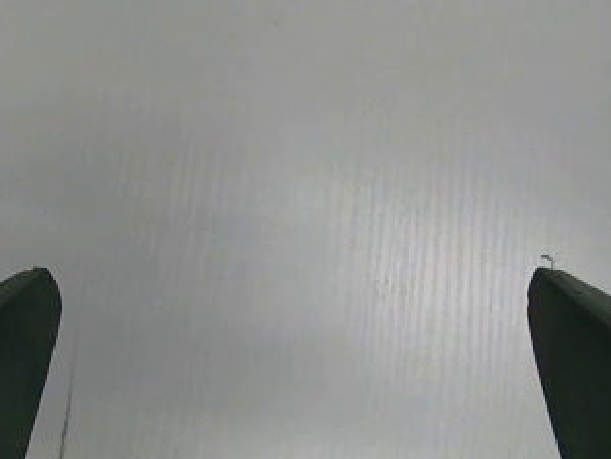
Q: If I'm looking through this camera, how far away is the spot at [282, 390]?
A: 307 millimetres
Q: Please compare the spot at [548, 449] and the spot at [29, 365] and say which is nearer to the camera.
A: the spot at [29, 365]
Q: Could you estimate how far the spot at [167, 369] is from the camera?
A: 303 millimetres
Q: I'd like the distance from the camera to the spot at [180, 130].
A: 305 millimetres
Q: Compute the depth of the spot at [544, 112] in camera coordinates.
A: 317 millimetres
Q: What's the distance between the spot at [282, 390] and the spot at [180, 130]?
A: 106 millimetres
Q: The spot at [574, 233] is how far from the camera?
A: 317 millimetres
